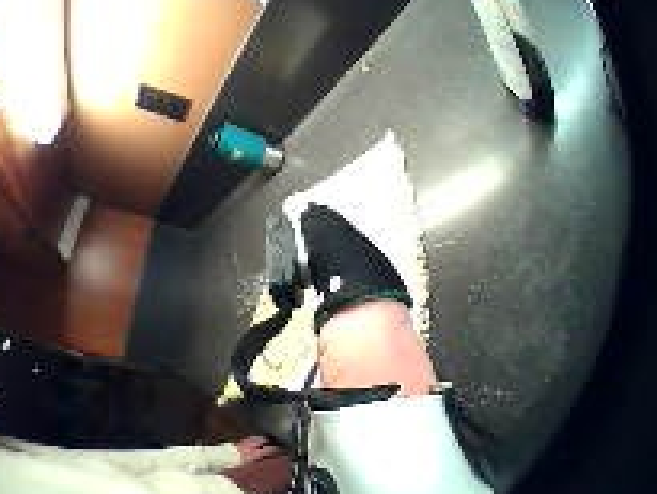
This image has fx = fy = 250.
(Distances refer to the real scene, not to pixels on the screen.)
how far between pixel (354, 85) and pixel (107, 165)

30.1 inches

how far between pixel (334, 4) and pixel (81, 344)

49.9 inches

how far between pixel (241, 190) and pixel (88, 290)

29.3 inches

Which one is closer up, pixel (354, 85) or pixel (241, 190)?

pixel (354, 85)

Depth to pixel (107, 165), please.

21.3 inches

depth from camera for pixel (165, 1)

8.3 inches

Range to pixel (334, 4)?

12.0 inches

depth from camera for pixel (88, 290)

26.2 inches

